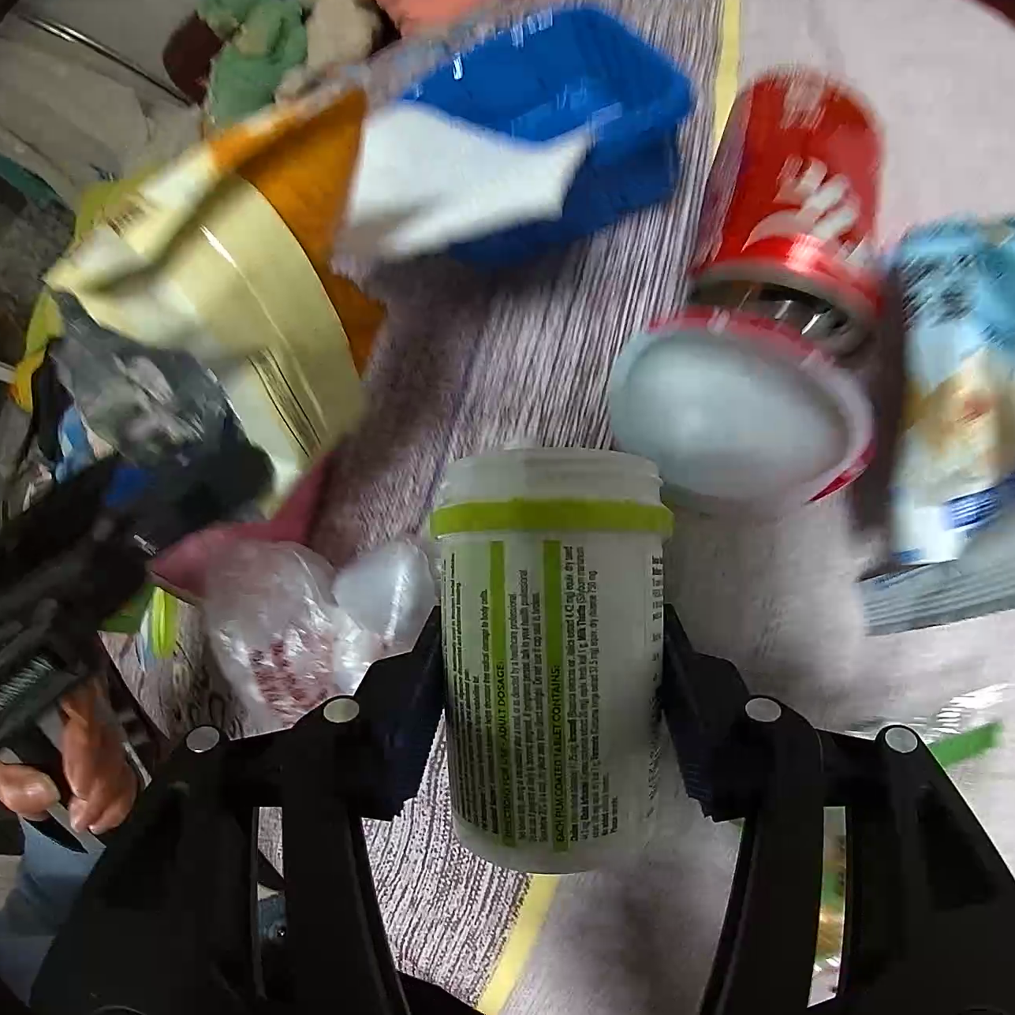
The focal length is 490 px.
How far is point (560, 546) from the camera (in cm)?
9.2
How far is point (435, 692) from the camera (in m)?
0.097
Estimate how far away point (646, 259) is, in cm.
16.7
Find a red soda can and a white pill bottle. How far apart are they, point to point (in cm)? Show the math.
Red soda can: at (786, 248), depth ≈ 9.1 cm
White pill bottle: at (550, 539), depth ≈ 9.2 cm
Offset in the image plane ≈ 8.5 cm
Depth offset = 9.2 - 9.1 = 0.1 cm
Straight-line distance = √(offset in the image plane² + depth offset²) = √(8.5² + 0.1²) = 8.5 cm
